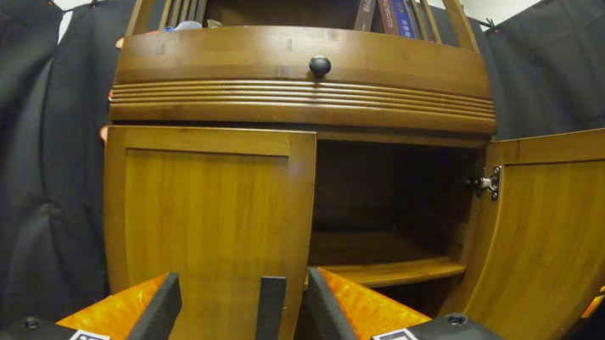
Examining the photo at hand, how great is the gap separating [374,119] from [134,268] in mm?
390

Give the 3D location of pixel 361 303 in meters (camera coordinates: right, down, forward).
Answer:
(0.032, 0.074, 0.116)

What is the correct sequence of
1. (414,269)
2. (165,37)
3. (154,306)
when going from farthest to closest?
(414,269)
(165,37)
(154,306)

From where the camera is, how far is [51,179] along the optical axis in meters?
0.698

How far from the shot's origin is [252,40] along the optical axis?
30.2 cm

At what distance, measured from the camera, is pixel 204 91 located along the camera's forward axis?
0.299 meters

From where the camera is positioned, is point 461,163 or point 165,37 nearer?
point 165,37

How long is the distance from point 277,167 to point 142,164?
172 mm

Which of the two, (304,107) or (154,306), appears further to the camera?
(304,107)

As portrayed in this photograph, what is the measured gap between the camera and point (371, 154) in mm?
704

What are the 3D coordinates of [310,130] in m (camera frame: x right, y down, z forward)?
(0.010, -0.053, 0.318)

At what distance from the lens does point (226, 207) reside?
0.315m

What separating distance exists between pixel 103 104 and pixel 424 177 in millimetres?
1063

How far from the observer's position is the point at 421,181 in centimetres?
56.6

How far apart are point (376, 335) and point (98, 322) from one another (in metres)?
0.113

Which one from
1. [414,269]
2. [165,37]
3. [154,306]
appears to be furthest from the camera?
[414,269]

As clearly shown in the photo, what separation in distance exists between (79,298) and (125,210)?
974 mm

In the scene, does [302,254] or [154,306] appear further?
[302,254]

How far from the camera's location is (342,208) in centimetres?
69.5

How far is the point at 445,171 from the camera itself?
46.9cm

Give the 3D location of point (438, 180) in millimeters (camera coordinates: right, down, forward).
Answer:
(274, 27, 497)

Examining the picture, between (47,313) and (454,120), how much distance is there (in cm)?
136.9

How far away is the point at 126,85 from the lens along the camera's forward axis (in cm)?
29.0
